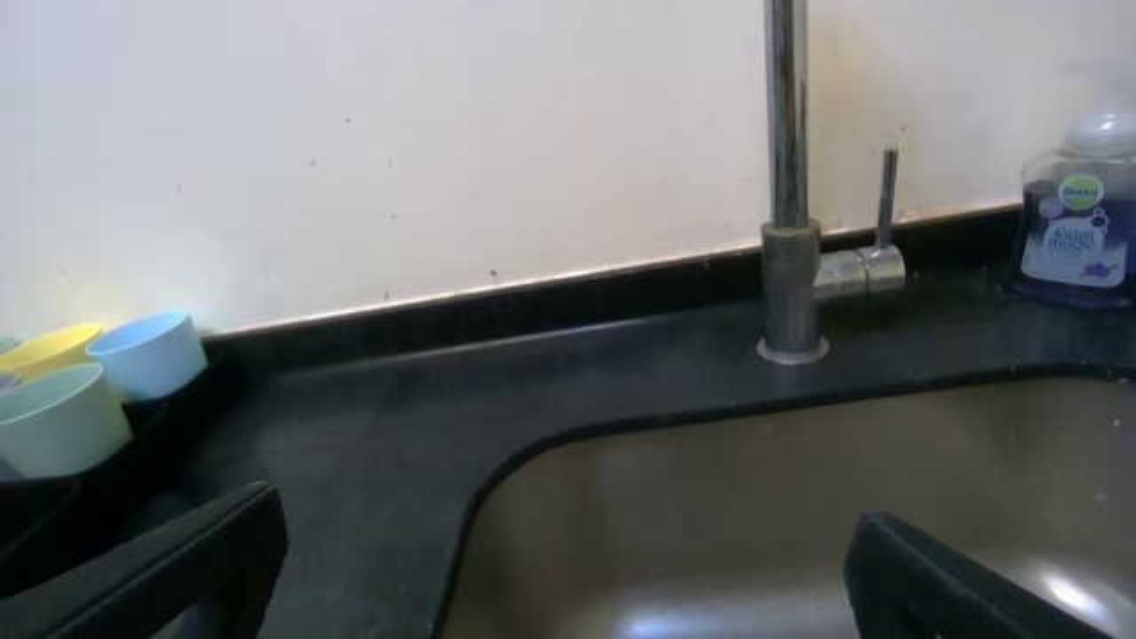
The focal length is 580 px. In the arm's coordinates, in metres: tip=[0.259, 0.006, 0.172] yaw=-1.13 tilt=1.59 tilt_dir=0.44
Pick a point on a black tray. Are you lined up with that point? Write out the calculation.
Black tray: at (64, 513)
Spot straight below the gripper: below the image
Offset right in the image ≈ -0.346 m
Offset up in the image ≈ 0.183 m
Image right, in the arm's axes = (cos(yaw), sin(yaw)) = (cos(-1.13), sin(-1.13)) = (0.427, -0.904)
Image up, in the arm's axes = (-sin(yaw), cos(yaw)) = (0.904, 0.427)
Move = offset right × image right + offset up × image up = -0.346 × (0.427, -0.904) + 0.183 × (0.904, 0.427) = (0.018, 0.391) m
Goal = tip + move = (0.259, 0.006) + (0.018, 0.391) = (0.277, 0.397) m
Length of the move = √(0.018² + 0.391²) = 0.391 m
Lined up (within 0.02 m)? 0.391 ≥ 0.02, so no
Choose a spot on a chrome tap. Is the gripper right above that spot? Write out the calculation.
Chrome tap: at (806, 277)
Spot straight below the gripper: below the image
Offset right in the image ≈ 0.136 m
Offset up in the image ≈ 0.297 m
Image right, in the arm's axes = (cos(yaw), sin(yaw)) = (cos(-1.13), sin(-1.13)) = (0.427, -0.904)
Image up, in the arm's axes = (-sin(yaw), cos(yaw)) = (0.904, 0.427)
Move = offset right × image right + offset up × image up = 0.136 × (0.427, -0.904) + 0.297 × (0.904, 0.427) = (0.327, 0.004) m
Goal = tip + move = (0.259, 0.006) + (0.327, 0.004) = (0.586, 0.010) m
Length of the move = √(0.327² + 0.004²) = 0.327 m
Lined up (within 0.02 m)? 0.327 ≥ 0.02, so no
